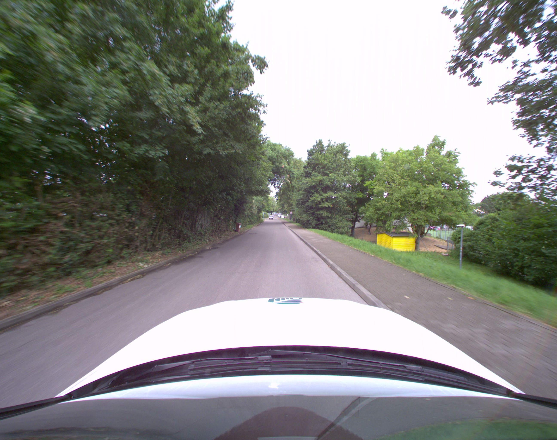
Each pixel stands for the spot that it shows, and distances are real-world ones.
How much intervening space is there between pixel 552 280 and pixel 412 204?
52.3 feet

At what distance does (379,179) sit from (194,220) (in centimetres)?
2656

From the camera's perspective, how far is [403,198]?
2302cm

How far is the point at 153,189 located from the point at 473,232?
84.8 ft

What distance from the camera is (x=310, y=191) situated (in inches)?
1109

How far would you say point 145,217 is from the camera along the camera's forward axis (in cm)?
744

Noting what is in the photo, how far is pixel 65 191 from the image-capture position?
4.75 meters

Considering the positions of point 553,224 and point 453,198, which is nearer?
point 553,224

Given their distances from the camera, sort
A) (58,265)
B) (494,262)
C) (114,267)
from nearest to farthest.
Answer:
1. (58,265)
2. (114,267)
3. (494,262)

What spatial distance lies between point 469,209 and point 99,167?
3506 centimetres

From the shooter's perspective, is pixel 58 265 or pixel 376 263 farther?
pixel 376 263

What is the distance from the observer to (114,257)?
5876 millimetres

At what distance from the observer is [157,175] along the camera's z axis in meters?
7.13

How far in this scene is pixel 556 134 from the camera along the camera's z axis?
4.68 metres

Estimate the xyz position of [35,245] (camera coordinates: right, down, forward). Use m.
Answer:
(-4.86, 0.52, 4.10)

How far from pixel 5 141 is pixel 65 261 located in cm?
246

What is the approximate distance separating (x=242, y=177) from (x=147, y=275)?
700 cm

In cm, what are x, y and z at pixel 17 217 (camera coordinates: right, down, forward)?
(-497, -2, 391)

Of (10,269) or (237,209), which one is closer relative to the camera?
(10,269)

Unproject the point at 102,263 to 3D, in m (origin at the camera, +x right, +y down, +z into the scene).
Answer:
(-4.69, 1.14, 5.43)

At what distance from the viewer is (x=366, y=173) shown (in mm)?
31952

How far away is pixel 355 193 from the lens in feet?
105

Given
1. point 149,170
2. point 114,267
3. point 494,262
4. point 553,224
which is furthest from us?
point 494,262
